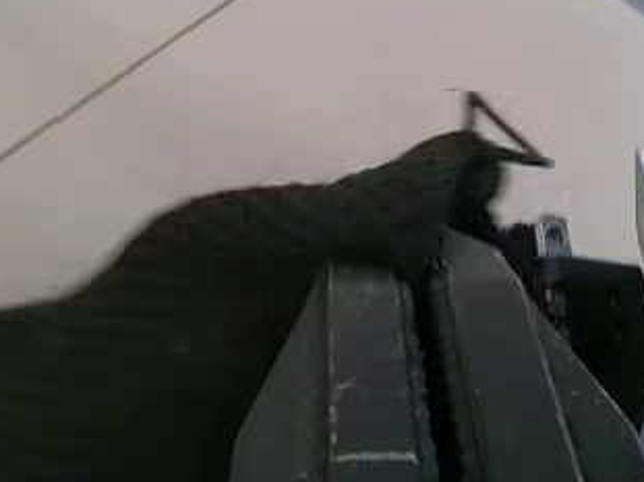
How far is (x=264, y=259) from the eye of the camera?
0.10 metres

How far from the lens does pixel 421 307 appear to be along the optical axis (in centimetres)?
8.1

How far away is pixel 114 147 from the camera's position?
0.28m

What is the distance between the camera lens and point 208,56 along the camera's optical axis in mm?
339

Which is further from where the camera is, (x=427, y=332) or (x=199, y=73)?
(x=199, y=73)

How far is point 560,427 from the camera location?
6.5 cm

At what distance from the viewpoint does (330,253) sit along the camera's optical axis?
0.292ft

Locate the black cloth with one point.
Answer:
[96,418]

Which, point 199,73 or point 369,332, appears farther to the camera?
point 199,73

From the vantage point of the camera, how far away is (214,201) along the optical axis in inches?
4.14

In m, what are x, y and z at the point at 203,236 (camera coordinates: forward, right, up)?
(0.101, -0.014, 0.001)

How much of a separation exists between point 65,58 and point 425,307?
0.26 meters

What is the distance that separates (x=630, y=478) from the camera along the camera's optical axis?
63 millimetres

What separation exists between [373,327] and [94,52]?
266mm

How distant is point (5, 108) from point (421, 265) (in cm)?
22.6

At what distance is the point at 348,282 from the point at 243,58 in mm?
282

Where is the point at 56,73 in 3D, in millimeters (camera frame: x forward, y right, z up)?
(295, -96, 61)
